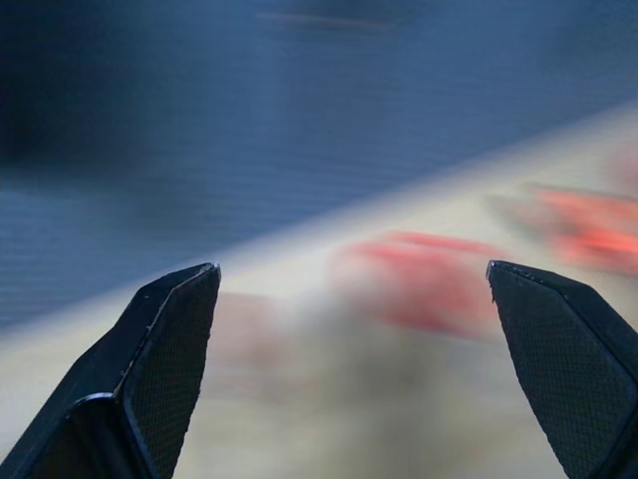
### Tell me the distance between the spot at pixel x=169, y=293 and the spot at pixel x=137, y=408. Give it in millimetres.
Best guess: 22 millimetres.

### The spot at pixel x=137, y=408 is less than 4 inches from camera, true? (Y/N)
Y

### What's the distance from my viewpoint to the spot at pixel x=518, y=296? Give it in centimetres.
Maybe 9.0 centimetres.

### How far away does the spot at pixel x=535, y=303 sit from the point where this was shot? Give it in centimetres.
Maybe 8.4 centimetres.

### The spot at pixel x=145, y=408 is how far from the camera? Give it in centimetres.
6.3 centimetres.

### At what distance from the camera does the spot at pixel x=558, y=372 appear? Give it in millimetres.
It's 75 millimetres away.

